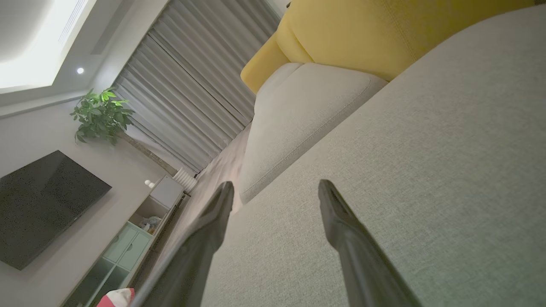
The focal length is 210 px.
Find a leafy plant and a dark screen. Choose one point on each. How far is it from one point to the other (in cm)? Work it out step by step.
Leafy plant: at (100, 115), depth ≈ 269.7 cm
Dark screen: at (42, 209), depth ≈ 185.5 cm
Offset in the image plane ≈ 109.4 cm
Depth offset = 269.7 - 185.5 = 84.2 cm
Total distance = sqrt(offset in the image plane^2 + depth offset^2) = sqrt(109.4^2 + 84.2^2) = 138.1 cm
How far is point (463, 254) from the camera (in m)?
0.139
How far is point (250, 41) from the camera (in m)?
3.148
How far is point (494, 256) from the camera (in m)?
0.127
